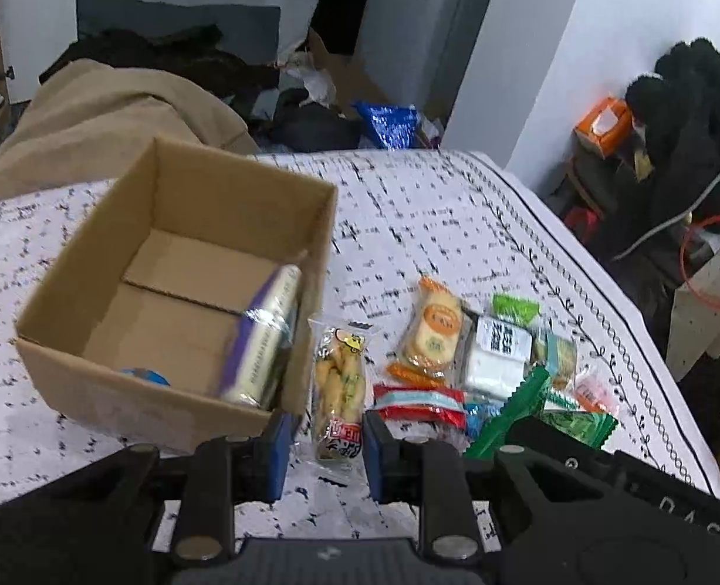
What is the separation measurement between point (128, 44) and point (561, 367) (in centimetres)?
156.4

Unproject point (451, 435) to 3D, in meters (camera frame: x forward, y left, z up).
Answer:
(0.286, -0.065, -0.098)

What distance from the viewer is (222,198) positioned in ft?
1.075

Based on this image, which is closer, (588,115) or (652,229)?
(652,229)

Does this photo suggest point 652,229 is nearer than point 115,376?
No

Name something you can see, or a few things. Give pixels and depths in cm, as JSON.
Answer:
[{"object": "patterned tablecloth", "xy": [391, 200], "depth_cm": 46.7}, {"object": "white packet", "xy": [499, 347], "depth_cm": 32.4}, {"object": "open cardboard box", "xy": [97, 300], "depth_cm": 26.5}, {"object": "orange box", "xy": [605, 124], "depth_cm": 82.5}, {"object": "tan cloth", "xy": [109, 118], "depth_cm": 56.3}, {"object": "red packet", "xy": [420, 403], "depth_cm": 29.1}]

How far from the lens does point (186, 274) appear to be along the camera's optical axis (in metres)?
0.328

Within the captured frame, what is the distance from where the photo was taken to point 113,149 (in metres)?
0.507

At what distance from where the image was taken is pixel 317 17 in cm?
165.5

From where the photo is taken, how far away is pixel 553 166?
0.960 meters

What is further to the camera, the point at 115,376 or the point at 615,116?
the point at 615,116

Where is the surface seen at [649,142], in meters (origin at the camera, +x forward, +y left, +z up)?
(0.690, -0.580, 0.301)

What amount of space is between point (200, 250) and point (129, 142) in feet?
1.036

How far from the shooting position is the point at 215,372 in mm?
283

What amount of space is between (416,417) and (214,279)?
188mm

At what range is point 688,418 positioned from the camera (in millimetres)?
354

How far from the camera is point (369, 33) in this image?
1407 millimetres

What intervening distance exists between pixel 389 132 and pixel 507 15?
47.1 centimetres
